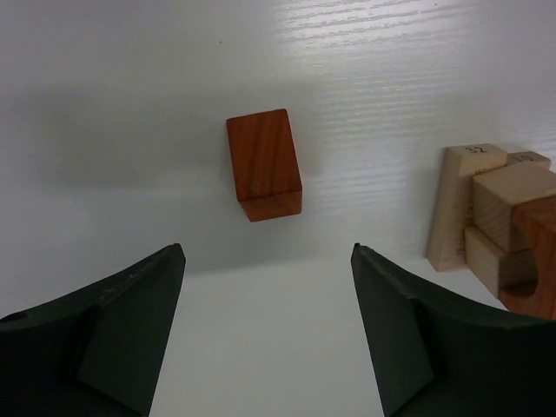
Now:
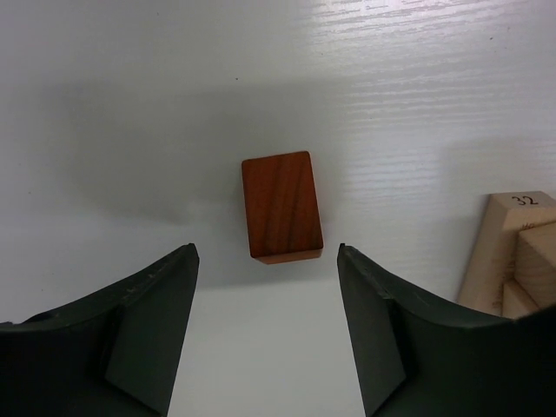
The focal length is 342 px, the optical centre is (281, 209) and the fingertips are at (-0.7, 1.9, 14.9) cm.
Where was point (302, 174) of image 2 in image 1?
[281, 128]
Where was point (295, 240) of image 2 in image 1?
[277, 184]
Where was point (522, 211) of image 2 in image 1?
[474, 157]
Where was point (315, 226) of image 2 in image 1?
[294, 171]
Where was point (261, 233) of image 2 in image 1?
[246, 179]
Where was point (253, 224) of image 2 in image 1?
[238, 171]
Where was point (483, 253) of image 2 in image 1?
[445, 202]
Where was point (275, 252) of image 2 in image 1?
[260, 195]
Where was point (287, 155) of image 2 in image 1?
[268, 113]
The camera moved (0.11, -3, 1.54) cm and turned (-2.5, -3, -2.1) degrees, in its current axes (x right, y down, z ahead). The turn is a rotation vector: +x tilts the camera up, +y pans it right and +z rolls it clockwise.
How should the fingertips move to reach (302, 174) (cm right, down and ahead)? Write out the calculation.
Match in image 1: (281, 128)
Lens distortion: small
Without the rotation = (281, 128) rotated by (2.5, 3, 2.1) degrees = (302, 112)
Parallax in y = 112 - 174 = -62 px
Pixels from centre = 112 - 209 = -97 px
Depth = (focal length × move down - pixels from centre × move ahead) / parallax = (342 × (-3) - (-97) × 1.54) / (-62) = (-1026 - (-149.38)) / (-62) = -876.62 / (-62) = 14.1 cm
Right of the camera = (x - centre x) × depth / focal length = (302 - 281) × 14.1 / 342 = 0.9 cm
Down from the camera = (y - centre y) × depth / focal length = (174 - 209) × 14.1 / 342 = -1.4 cm
From the fingertips = (right, down, depth) - fingertips = (0.9, -1.4, 14.1) - (-0.7, 1.9, 14.9) = (1.6, -3.3, -0.8) cm
If I closed now, would that point be between the fingertips? no
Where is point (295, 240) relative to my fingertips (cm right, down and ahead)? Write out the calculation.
Match in image 1: (277, 184)
Lens distortion: small
Without the rotation = (277, 184) rotated by (2.5, 3, 2.1) degrees = (296, 169)
Parallax in y = 169 - 240 = -71 px
Pixels from centre = 169 - 209 = -40 px
Depth = (focal length × move down - pixels from centre × move ahead) / parallax = (342 × (-3) - (-40) × 1.54) / (-71) = (-1026 - (-61.6)) / (-71) = -964.4 / (-71) = 13.6 cm
Right of the camera = (x - centre x) × depth / focal length = (295 - 281) × 13.6 / 342 = 0.6 cm
Down from the camera = (y - centre y) × depth / focal length = (240 - 209) × 13.6 / 342 = 1.2 cm
From the fingertips = (right, down, depth) - fingertips = (0.6, 1.2, 13.6) - (-0.7, 1.9, 14.9) = (1.3, -0.7, -1.3) cm
If I closed now, would that point be between the fingertips? maybe
